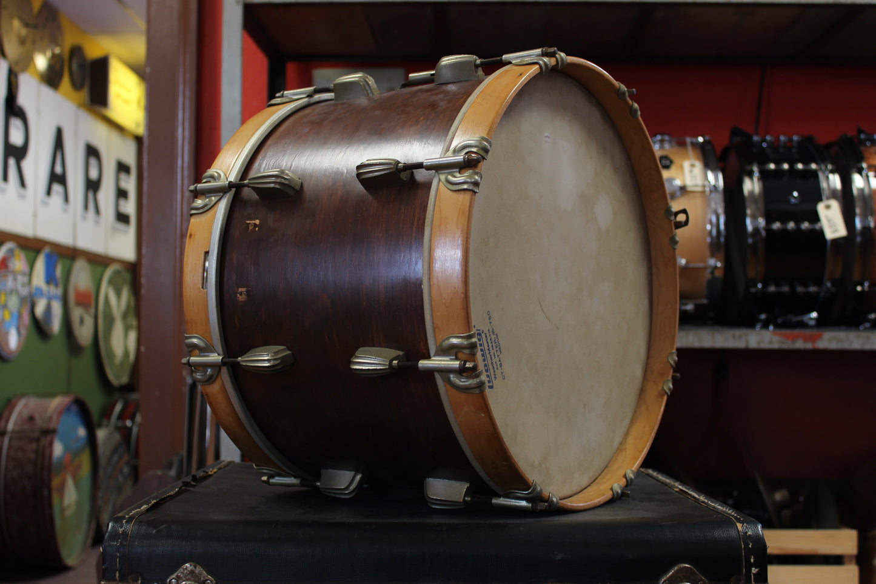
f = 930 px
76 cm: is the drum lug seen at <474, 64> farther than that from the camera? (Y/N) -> Y
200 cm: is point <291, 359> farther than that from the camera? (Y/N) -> N
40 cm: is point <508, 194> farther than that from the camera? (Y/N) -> Y
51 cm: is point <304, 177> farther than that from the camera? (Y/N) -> Y
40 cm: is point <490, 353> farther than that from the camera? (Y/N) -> Y
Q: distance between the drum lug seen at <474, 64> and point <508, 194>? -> 16.5 cm
